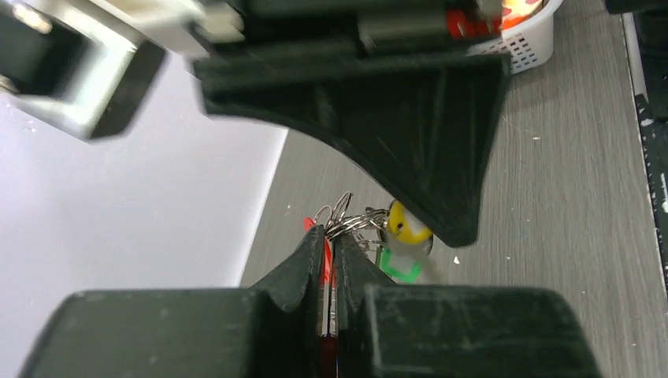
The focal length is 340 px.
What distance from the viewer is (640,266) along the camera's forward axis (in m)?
0.306

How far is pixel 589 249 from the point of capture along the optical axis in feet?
1.110

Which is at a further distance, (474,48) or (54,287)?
(54,287)

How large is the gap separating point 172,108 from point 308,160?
32.2 cm

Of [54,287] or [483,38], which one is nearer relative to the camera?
[483,38]

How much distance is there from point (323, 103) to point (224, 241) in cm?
74.3

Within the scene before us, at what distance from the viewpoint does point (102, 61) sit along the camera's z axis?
0.105 metres

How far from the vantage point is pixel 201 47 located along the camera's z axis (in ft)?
0.331

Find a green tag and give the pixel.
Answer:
(400, 268)

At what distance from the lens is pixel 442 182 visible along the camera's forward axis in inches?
5.16

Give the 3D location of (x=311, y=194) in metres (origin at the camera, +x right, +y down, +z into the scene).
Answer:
(-0.047, 0.006, 0.723)

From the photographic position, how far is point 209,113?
0.322 ft

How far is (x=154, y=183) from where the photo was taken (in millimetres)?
704

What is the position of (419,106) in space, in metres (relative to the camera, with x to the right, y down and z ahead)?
(0.030, -0.030, 0.120)

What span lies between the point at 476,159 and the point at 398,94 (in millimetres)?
41

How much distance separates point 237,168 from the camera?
33.13 inches

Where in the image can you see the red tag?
(324, 257)

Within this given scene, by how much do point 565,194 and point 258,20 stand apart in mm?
400

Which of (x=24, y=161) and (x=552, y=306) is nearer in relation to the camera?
(x=552, y=306)
